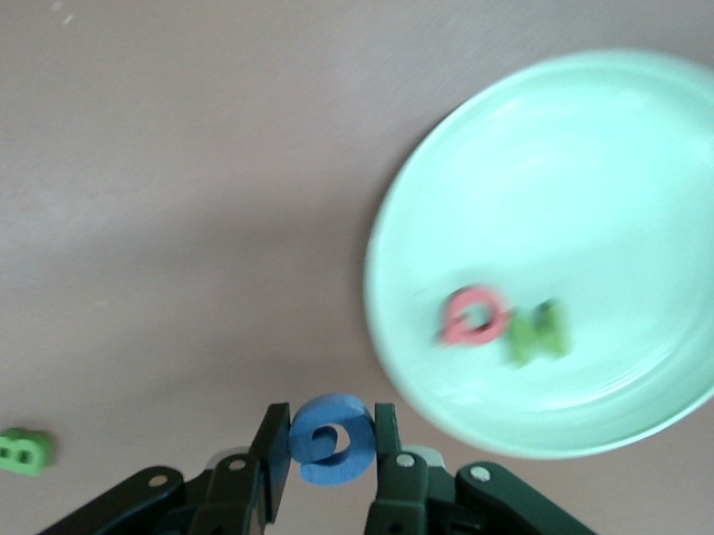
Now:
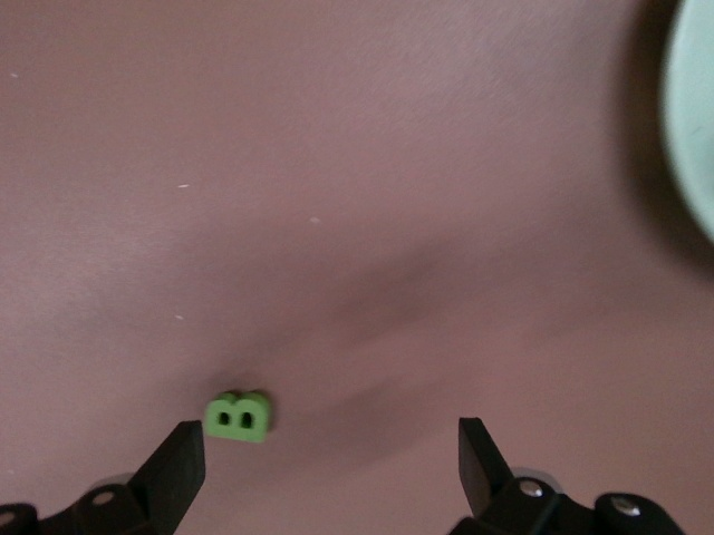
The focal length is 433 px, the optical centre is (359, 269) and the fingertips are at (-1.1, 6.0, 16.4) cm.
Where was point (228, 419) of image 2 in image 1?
[7, 453]
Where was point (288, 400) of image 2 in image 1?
[69, 440]
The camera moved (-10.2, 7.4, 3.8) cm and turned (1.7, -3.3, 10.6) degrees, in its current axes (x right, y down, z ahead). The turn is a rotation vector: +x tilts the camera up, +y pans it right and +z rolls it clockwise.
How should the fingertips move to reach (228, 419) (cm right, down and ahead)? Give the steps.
Same point in image 1: (7, 453)
Lens distortion: small
With the camera's turn undone = (7, 453) rotated by (-1.7, 3.3, -10.6) degrees = (81, 518)
Disparity in x = 81 - 228 = -147 px
Pixels from centre = 81 - 359 = -278 px
Depth = (focal length * move right - pixels from centre * move ahead) / disparity = (433 * (-10.2) - (-278) * 3.8) / (-147) = (-4416.6 - (-1056.4)) / (-147) = -3360.2 / (-147) = 22.9 cm
Right of the camera = (x - centre x) * depth / focal length = (228 - 359) * 22.9 / 433 = -6.9 cm
Down from the camera = (y - centre y) * depth / focal length = (419 - 269) * 22.9 / 433 = 7.9 cm
Offset = (right, down, depth) - fingertips = (-6.9, 7.9, 22.9) - (-1.1, 6.0, 16.4) = (-5.8, 1.9, 6.5) cm
Between the fingers? no
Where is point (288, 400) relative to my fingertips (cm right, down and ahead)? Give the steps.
Same point in image 1: (69, 440)
Lens distortion: small
With the camera's turn undone = (69, 440) rotated by (-1.7, 3.3, -10.6) degrees = (136, 496)
Disparity in x = 136 - 288 = -152 px
Pixels from centre = 136 - 359 = -223 px
Depth = (focal length * move right - pixels from centre * move ahead) / disparity = (433 * (-10.2) - (-223) * 3.8) / (-152) = (-4416.6 - (-847.4)) / (-152) = -3569.2 / (-152) = 23.5 cm
Right of the camera = (x - centre x) * depth / focal length = (288 - 359) * 23.5 / 433 = -3.9 cm
Down from the camera = (y - centre y) * depth / focal length = (400 - 269) * 23.5 / 433 = 7.1 cm
Offset = (right, down, depth) - fingertips = (-3.9, 7.1, 23.5) - (-1.1, 6.0, 16.4) = (-2.8, 1.1, 7.1) cm
Between the fingers? no
